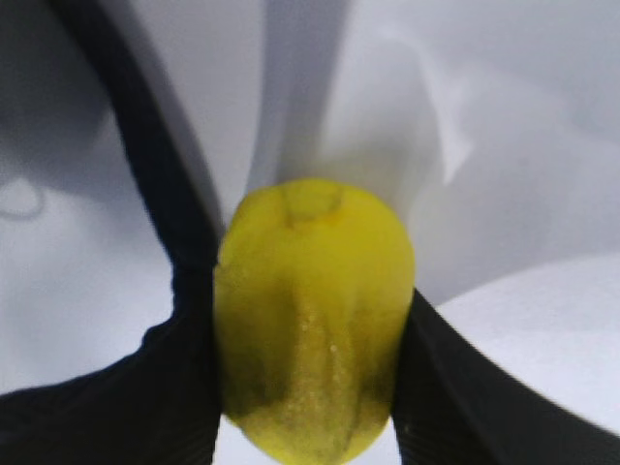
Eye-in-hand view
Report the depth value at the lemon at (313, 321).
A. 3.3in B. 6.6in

A. 3.3in

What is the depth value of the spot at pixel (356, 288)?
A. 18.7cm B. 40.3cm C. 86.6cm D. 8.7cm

D. 8.7cm

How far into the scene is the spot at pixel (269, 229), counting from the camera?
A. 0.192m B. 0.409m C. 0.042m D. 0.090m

D. 0.090m

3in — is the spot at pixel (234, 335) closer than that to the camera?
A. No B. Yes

A. No

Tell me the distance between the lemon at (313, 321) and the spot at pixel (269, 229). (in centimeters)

1.9cm.

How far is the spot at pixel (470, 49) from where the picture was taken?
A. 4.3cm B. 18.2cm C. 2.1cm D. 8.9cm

D. 8.9cm

